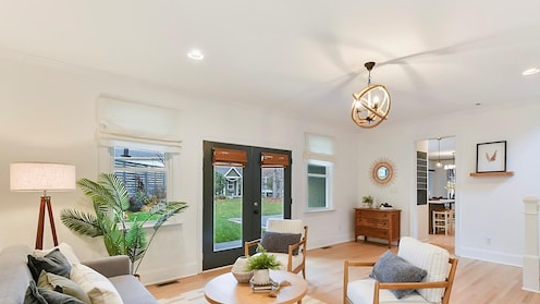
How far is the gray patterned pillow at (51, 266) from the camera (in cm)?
174.2
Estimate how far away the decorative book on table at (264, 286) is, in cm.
225.2
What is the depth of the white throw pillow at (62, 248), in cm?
216.2
